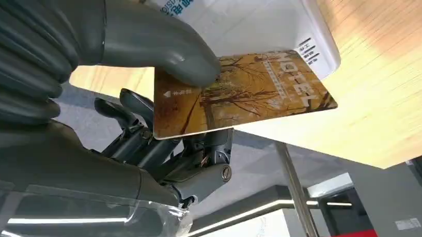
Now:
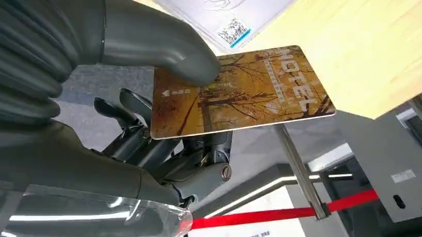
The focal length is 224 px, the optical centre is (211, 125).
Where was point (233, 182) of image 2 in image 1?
[229, 198]
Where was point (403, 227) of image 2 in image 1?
out of view
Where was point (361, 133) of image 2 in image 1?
[367, 175]
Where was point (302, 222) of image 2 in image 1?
out of view
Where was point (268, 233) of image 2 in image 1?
out of view
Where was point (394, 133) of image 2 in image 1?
[402, 179]
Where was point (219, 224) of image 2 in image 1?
out of view
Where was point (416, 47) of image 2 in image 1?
out of view
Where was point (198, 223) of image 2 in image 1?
out of view
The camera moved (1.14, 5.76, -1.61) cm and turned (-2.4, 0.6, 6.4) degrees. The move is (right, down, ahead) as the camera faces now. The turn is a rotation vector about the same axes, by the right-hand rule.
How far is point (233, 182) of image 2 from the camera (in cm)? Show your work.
In image 1: (229, 198)
Lens distortion: small
Corrected for the turn = (229, 198) rotated by (2.4, -0.6, -6.4) degrees = (234, 185)
Parallax in y = 185 - 182 = 3 px, too small to triangulate
Depth by eye ≈ 332.2 cm
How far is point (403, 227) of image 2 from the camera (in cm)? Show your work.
In image 1: out of view, so can't triangulate
Depth by eye ≈ 75.7 cm
